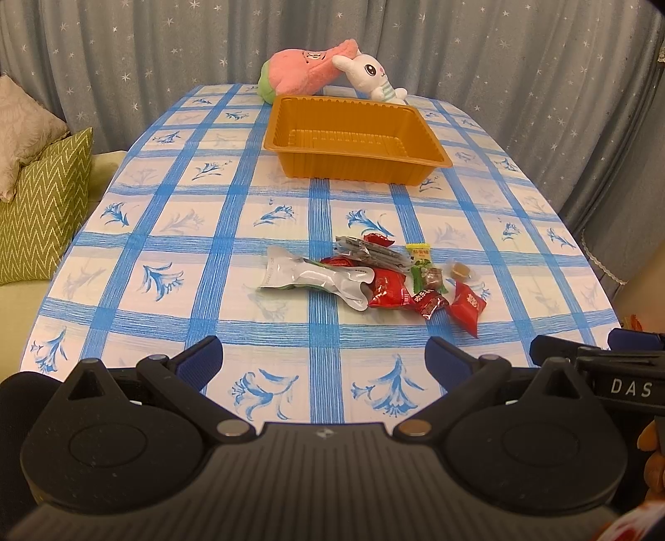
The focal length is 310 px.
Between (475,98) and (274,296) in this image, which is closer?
(274,296)

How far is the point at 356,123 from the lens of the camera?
0.543 meters

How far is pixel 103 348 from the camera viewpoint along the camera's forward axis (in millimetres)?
240

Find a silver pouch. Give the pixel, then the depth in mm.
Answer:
(316, 279), 301 mm

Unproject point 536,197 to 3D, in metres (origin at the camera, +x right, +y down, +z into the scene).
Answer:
(0.422, -0.131, 0.503)

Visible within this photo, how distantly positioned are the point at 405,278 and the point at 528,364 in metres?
0.174

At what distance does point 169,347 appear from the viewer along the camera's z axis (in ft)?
0.841

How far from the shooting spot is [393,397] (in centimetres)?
24.7

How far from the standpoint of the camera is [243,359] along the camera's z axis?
0.849 ft

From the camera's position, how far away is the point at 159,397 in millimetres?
71

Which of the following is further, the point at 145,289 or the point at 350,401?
the point at 145,289

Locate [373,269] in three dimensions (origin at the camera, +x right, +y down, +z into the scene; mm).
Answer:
(49, 6, 313)

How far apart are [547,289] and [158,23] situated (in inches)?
43.76

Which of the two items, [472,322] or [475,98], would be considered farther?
[475,98]

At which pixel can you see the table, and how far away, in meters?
[137, 250], 0.328 meters

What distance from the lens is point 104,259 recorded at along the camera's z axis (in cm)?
31.2

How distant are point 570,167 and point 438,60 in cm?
72.1

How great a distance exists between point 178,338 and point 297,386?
12.0 centimetres

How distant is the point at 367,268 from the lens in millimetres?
304

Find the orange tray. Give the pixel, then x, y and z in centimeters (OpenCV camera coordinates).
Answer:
(353,137), at (5.5, -23.3, 54.4)
